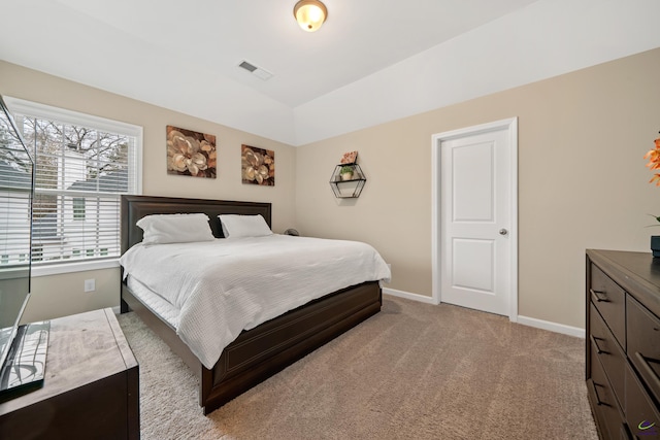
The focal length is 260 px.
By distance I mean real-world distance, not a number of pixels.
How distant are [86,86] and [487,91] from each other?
4074 mm

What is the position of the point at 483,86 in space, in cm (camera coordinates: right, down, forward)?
(159, -139, 269)

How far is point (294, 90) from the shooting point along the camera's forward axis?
137 inches

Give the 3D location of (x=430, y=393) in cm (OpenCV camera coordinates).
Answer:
(60, 104, 156)

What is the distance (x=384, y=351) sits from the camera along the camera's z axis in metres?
2.02

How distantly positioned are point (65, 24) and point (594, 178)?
462 centimetres

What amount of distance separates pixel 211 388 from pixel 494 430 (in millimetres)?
1463

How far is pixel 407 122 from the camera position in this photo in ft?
10.9

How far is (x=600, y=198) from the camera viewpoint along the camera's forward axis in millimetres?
2201

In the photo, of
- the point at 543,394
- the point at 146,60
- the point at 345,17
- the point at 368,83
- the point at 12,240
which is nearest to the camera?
the point at 12,240

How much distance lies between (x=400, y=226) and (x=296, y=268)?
1938 mm

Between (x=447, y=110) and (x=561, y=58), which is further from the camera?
(x=447, y=110)

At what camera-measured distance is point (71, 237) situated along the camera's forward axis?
8.43 feet

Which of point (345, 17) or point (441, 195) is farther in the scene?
point (441, 195)

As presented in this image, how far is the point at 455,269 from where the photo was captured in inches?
121

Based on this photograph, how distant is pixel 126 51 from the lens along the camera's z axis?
2.48 meters

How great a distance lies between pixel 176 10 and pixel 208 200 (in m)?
2.00

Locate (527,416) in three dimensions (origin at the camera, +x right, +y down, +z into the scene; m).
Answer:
(1.05, 1.04, 1.38)

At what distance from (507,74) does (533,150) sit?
78cm

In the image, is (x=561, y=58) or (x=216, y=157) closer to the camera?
(x=561, y=58)

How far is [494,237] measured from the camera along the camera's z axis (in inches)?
110

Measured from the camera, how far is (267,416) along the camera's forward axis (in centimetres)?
137

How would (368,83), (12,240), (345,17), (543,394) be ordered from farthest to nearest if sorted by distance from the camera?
(368,83)
(345,17)
(543,394)
(12,240)
